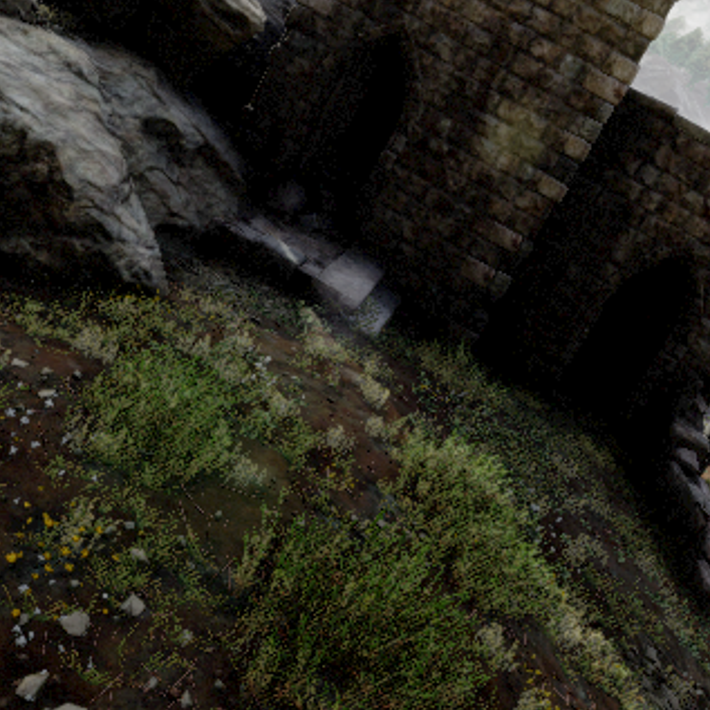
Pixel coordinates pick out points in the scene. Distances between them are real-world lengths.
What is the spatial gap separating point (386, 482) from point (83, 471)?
10.5ft

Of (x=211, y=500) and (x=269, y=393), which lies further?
(x=269, y=393)

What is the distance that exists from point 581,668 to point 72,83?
922 cm

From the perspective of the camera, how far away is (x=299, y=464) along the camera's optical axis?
7571 millimetres

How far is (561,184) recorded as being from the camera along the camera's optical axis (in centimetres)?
1242

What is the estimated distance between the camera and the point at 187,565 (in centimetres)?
559

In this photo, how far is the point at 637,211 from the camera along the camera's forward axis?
13.3 m

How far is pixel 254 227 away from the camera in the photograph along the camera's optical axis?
12.4 metres

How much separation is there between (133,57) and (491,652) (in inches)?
400

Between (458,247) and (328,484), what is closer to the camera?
(328,484)

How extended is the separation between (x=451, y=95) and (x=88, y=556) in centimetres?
984

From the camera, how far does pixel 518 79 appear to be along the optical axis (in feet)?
39.3

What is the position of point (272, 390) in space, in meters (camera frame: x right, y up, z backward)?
(-0.90, -0.33, -8.67)

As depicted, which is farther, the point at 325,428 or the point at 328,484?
the point at 325,428

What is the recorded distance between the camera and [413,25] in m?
12.1

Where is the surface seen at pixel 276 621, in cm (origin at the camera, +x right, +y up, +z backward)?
(-47, -168, -528)

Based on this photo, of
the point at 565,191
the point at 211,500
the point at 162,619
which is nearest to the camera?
the point at 162,619

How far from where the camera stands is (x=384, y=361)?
10.9 meters

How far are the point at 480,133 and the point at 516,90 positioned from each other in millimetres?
1009

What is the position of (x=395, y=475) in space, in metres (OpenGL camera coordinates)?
(0.51, -1.29, -8.55)

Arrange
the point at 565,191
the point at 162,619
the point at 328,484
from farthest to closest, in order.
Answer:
the point at 565,191 → the point at 328,484 → the point at 162,619

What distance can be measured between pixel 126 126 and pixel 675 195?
9897 millimetres

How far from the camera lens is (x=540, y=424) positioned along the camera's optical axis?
43.8 ft
